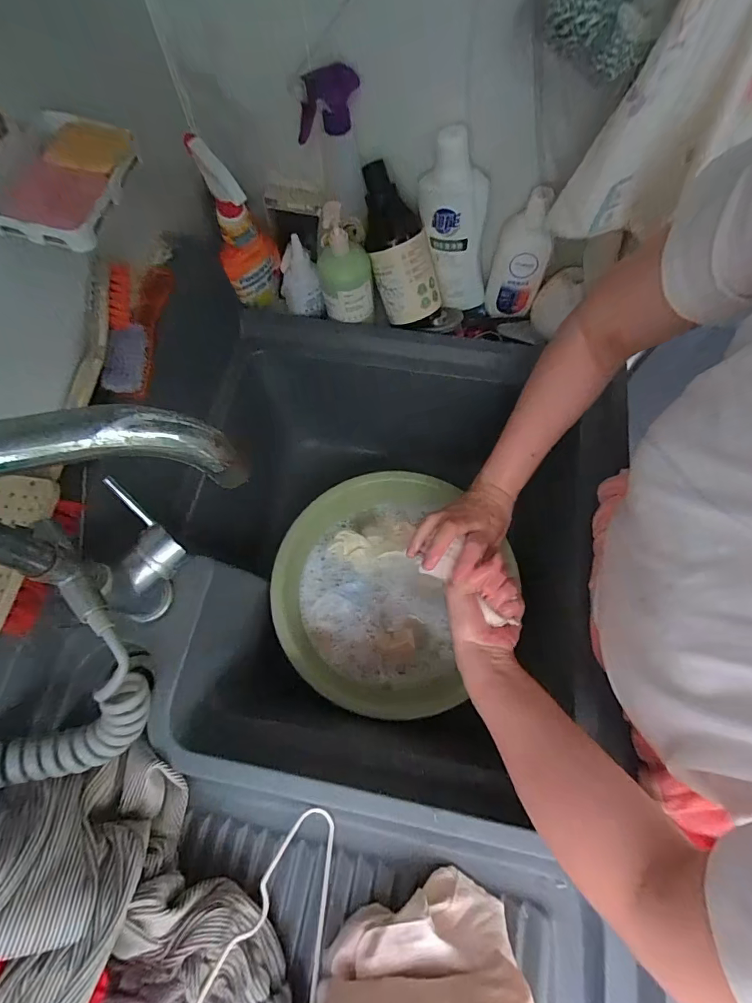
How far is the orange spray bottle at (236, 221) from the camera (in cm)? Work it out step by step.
Endpoints: (193, 133), (251, 306)
Real span ≈ 24.9 cm
Span in the image = √((251 − 193)² + (306 − 133)²) = 182 px
Focal length ≈ 430 px
Depth = focal length × real span / span in the image = 430 × 24.9 / 182 = 58.8 cm
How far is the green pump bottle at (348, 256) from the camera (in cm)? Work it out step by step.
Endpoints: (336, 201), (351, 324)
Real span ≈ 17.5 cm
Span in the image = √((351 − 336)² + (324 − 201)²) = 124 px
Depth = focal length × real span / span in the image = 430 × 17.5 / 124 = 60.7 cm
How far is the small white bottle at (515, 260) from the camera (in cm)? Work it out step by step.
Endpoints: (544, 185), (503, 318)
Real span ≈ 19.9 cm
Span in the image = √((544 − 503)² + (318 − 185)²) = 139 px
Depth = focal length × real span / span in the image = 430 × 19.9 / 139 = 61.6 cm
